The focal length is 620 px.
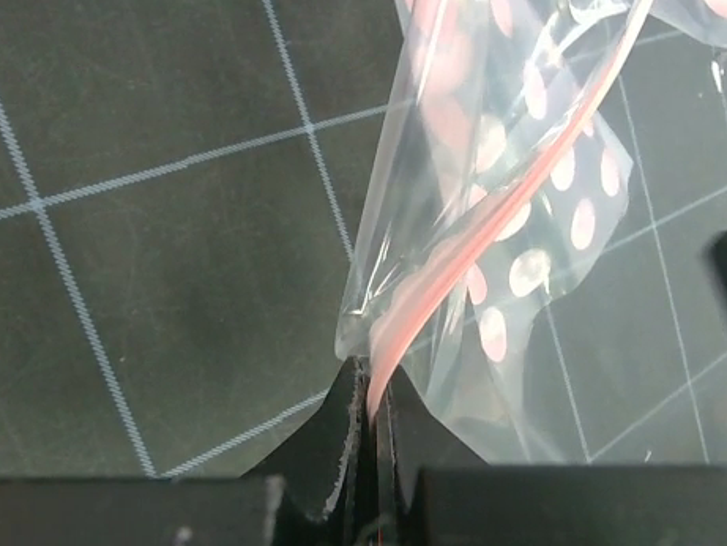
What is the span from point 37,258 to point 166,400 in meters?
0.07

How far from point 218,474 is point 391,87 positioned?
184 mm

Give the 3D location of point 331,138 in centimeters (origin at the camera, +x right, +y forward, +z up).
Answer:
(-1.3, 27.2, 5.8)

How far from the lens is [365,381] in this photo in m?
0.13

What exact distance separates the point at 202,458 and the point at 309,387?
52 mm

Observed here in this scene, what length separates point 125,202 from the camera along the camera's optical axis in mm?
230

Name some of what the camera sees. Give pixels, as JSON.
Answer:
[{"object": "clear zip-top bag", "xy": [546, 218]}]

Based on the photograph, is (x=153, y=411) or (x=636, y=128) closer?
(x=153, y=411)

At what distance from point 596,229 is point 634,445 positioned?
0.441ft

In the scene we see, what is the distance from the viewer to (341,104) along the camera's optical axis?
0.902 ft

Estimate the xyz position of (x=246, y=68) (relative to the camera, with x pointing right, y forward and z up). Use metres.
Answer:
(-0.047, 0.254, 0.082)

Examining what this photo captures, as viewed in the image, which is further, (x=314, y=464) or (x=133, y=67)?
(x=133, y=67)

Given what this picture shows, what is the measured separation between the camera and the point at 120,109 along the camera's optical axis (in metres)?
0.23

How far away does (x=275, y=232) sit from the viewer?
0.26m

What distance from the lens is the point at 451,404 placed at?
0.29 meters

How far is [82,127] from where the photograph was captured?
0.22 m

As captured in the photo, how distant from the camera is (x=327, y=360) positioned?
10.52 inches

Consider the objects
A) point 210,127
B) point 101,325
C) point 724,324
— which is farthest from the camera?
point 724,324
